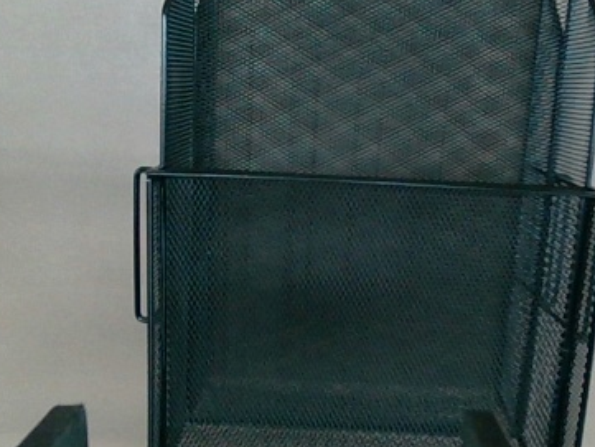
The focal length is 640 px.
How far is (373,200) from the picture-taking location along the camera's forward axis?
47.8 cm

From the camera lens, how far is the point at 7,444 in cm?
54.3

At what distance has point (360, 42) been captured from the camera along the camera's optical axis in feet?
1.504

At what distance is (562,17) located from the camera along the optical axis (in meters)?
0.402

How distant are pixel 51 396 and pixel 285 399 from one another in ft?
0.630

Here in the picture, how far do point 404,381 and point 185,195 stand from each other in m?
0.250

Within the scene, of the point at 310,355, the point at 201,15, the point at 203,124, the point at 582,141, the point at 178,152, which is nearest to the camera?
the point at 582,141

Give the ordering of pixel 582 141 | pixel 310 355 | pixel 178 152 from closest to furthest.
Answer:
pixel 582 141
pixel 178 152
pixel 310 355

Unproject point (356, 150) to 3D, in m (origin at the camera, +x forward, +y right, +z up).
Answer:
(0.476, 0.045, 0.055)

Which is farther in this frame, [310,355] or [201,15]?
[310,355]

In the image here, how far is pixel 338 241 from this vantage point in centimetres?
48.5

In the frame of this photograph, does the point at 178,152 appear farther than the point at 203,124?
No

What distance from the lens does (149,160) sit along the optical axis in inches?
19.20

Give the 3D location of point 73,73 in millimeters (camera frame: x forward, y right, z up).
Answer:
(476, -167, 112)

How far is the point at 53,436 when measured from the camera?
0.448ft

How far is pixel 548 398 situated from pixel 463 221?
0.142m

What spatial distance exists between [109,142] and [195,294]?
0.139 meters

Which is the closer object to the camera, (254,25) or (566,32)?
(566,32)

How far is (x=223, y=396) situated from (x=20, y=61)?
0.972ft

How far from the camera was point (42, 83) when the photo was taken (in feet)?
1.569

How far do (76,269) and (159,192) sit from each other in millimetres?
194

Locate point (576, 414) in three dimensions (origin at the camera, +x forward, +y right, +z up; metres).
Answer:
(0.362, 0.159, -0.109)

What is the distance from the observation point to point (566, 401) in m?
0.374
